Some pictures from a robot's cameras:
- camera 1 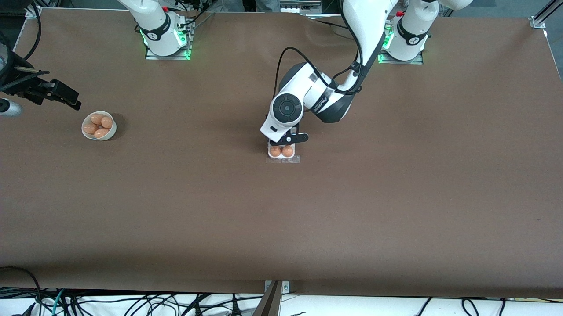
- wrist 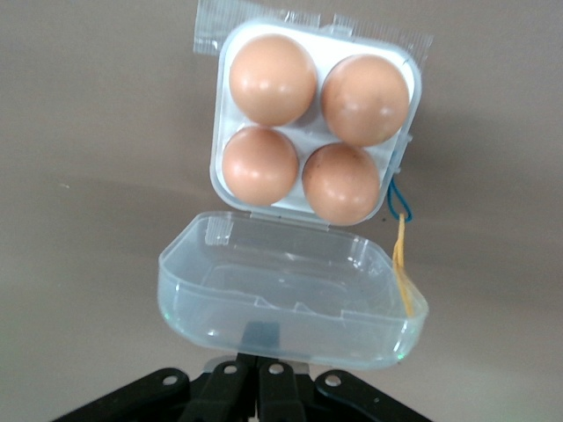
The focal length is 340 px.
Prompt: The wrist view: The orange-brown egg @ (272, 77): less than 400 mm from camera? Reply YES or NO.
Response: YES

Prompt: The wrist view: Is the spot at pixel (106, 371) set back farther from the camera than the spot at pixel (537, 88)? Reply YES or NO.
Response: YES

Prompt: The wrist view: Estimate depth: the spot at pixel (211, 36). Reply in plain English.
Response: Somewhere near 192 mm.

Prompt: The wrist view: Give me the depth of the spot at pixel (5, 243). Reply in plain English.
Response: It's roughly 262 mm from the lens.

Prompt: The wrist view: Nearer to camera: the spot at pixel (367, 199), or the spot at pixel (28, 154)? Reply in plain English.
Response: Should be the spot at pixel (367, 199).

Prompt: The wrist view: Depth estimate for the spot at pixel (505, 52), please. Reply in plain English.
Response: Maybe 192 mm.

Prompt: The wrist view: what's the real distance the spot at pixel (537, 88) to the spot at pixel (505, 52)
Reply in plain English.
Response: Around 31 mm, point to point.

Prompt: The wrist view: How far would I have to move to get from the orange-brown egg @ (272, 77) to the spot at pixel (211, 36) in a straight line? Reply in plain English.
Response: Looks like 64 mm.

